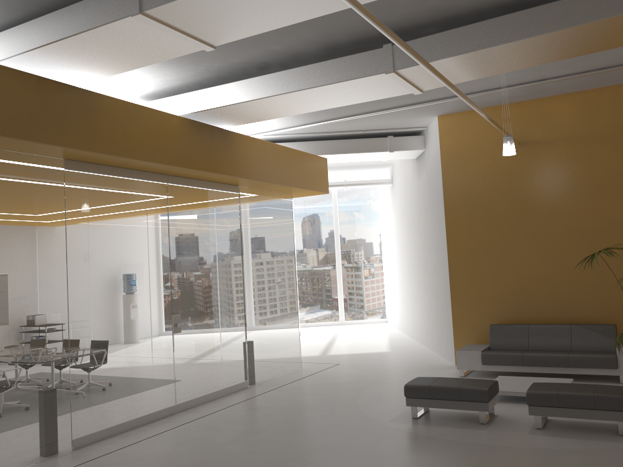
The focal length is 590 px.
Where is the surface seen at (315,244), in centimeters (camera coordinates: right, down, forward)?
(13, 36, 1875)

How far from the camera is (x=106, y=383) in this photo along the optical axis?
23.3ft

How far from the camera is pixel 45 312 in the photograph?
644 cm

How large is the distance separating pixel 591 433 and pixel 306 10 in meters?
5.12

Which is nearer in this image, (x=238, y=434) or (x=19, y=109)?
(x=19, y=109)

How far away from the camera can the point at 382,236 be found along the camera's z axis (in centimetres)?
1868

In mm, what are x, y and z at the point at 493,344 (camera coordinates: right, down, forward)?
(2990, 1824, 9807)

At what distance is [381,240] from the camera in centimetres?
1881

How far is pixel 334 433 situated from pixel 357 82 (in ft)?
13.3

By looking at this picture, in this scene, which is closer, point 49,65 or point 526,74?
point 49,65

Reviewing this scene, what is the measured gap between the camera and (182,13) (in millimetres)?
5038

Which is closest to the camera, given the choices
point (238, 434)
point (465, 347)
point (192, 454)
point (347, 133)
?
point (192, 454)

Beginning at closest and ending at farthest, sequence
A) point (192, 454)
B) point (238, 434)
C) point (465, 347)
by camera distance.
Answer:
point (192, 454) → point (238, 434) → point (465, 347)

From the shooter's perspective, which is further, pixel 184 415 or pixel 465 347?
pixel 465 347

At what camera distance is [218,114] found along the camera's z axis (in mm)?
8147

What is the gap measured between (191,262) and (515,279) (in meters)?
5.43

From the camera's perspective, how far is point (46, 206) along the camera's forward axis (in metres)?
6.55

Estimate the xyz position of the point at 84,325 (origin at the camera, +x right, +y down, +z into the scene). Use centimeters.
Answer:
(-263, 107, 689)

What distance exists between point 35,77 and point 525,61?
5243 mm

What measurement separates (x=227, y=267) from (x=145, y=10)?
5055 millimetres

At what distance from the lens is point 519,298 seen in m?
10.1

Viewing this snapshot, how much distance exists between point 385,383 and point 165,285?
12.3 feet

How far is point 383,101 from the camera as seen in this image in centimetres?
965
